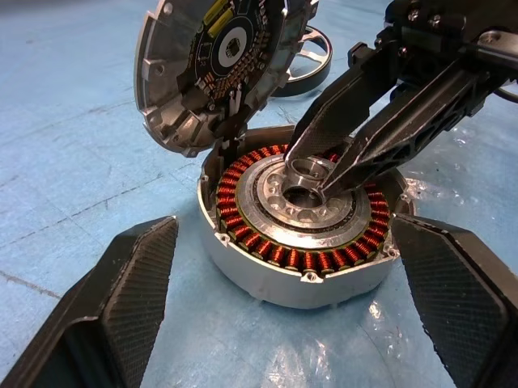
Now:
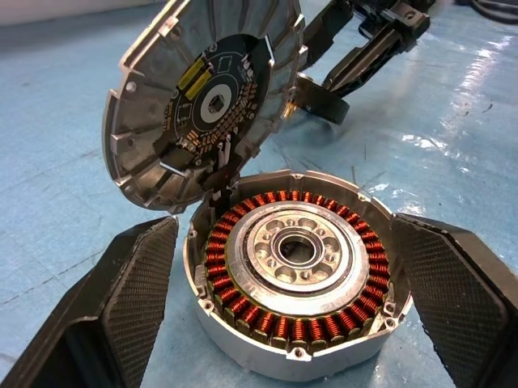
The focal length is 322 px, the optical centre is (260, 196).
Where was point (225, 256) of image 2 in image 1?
[236, 199]
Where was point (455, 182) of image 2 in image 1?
[452, 151]
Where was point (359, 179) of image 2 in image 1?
hidden
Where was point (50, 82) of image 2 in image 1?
[54, 41]
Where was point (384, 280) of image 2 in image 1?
[384, 221]
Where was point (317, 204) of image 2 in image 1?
[320, 156]
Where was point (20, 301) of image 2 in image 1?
[37, 237]
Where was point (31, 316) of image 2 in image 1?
[49, 250]
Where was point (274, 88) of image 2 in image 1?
[285, 39]
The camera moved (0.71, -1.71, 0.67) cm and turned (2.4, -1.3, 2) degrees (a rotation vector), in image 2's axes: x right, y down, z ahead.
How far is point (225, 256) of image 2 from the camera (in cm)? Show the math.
In image 1: (236, 199)
Lens distortion: small
Corrected for the turn = (236, 199) rotated by (-2.4, 1.3, -2) degrees = (244, 213)
Parallax in y = 213 - 256 = -43 px
Pixels from centre = 213 - 196 = 17 px
Depth = (focal length * move down - pixels from centre * move ahead) / parallax = (322 * (-1.71) - 17 * 0.67) / (-43) = (-550.62 - 11.39) / (-43) = -562.01 / (-43) = 13.1 cm
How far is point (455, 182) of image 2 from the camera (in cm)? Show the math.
In image 1: (452, 151)
Lens distortion: small
Corrected for the turn = (452, 151) rotated by (-2.4, 1.3, -2) degrees = (459, 157)
Parallax in y = 157 - 182 = -25 px
Pixels from centre = 157 - 196 = -39 px
Depth = (focal length * move down - pixels from centre * move ahead) / parallax = (322 * (-1.71) - (-39) * 0.67) / (-25) = (-550.62 - (-26.13)) / (-25) = -524.49 / (-25) = 21.0 cm
